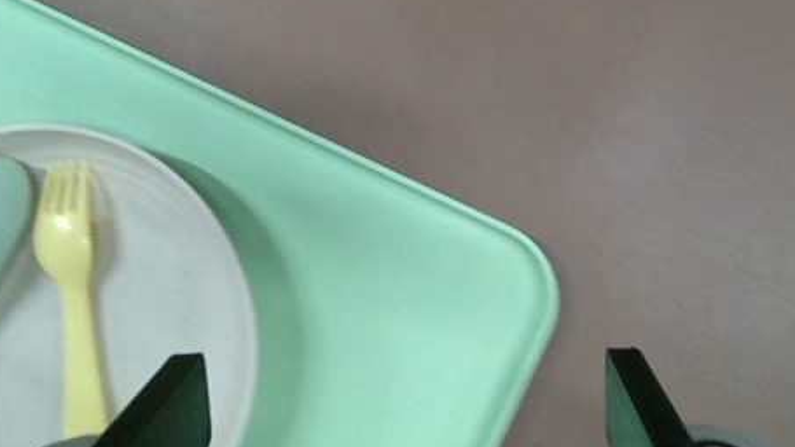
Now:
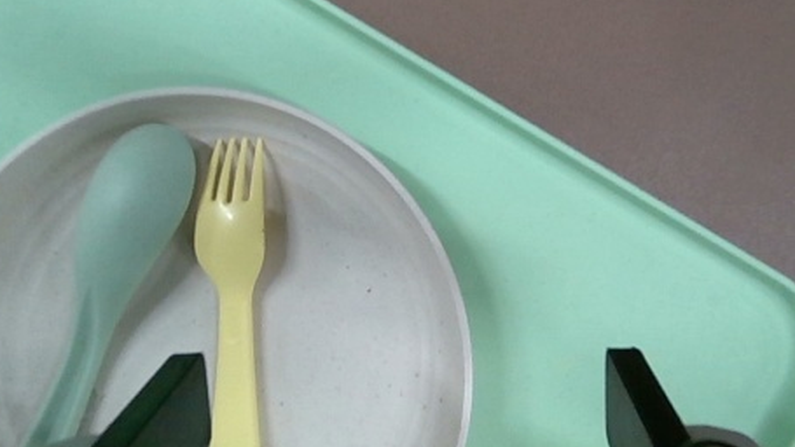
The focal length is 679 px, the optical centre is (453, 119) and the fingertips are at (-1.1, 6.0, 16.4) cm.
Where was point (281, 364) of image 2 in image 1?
[118, 340]
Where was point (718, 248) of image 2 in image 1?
[461, 211]
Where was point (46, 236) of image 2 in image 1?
out of view
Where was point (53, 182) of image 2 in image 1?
out of view
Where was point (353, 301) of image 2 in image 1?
[172, 283]
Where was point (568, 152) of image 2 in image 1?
[331, 146]
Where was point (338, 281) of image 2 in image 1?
[159, 269]
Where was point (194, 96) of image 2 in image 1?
[24, 132]
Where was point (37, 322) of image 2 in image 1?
out of view
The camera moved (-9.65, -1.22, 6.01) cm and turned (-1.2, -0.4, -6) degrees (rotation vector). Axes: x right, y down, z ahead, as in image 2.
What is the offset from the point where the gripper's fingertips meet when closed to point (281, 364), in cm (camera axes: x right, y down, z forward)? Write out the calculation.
Match in image 1: (118, 340)
Lens distortion: small
Corrected for the turn = (118, 340) rotated by (1.2, 0.4, 6) degrees = (106, 288)
Shift in x = 106 − 281 = -175 px
Pixels from centre = 106 − 453 = -347 px
Depth = (focal length × move right − pixels from centre × move ahead) / shift = (679 × (-9.65) − (-347) × 6.01) / (-175) = (-6552.35 − (-2085.47)) / (-175) = -4466.88 / (-175) = 25.5 cm
Right of the camera = (x − centre x) × depth / focal length = (281 − 453) × 25.5 / 679 = -6.5 cm
Down from the camera = (y − centre y) × depth / focal length = (364 − 119) × 25.5 / 679 = 9.2 cm
From the fingertips = (right, down, depth) − fingertips = (-6.5, 9.2, 25.5) − (-1.1, 6.0, 16.4) = (-5.4, 3.2, 9.1) cm
Between the fingers? no
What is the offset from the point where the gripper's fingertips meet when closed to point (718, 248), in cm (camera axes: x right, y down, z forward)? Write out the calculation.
Match in image 1: (461, 211)
Lens distortion: small
Corrected for the turn = (461, 211) rotated by (1.2, 0.4, 6) degrees = (457, 197)
Shift in x = 457 − 718 = -261 px
Pixels from centre = 457 − 453 = 4 px
Depth = (focal length × move right − pixels from centre × move ahead) / shift = (679 × (-9.65) − 4 × 6.01) / (-261) = (-6552.35 − 24.04) / (-261) = -6576.39 / (-261) = 25.2 cm
Right of the camera = (x − centre x) × depth / focal length = (718 − 453) × 25.2 / 679 = 9.8 cm
Down from the camera = (y − centre y) × depth / focal length = (248 − 119) × 25.2 / 679 = 4.8 cm
From the fingertips = (right, down, depth) − fingertips = (9.8, 4.8, 25.2) − (-1.1, 6.0, 16.4) = (10.9, -1.2, 8.8) cm
Between the fingers? no
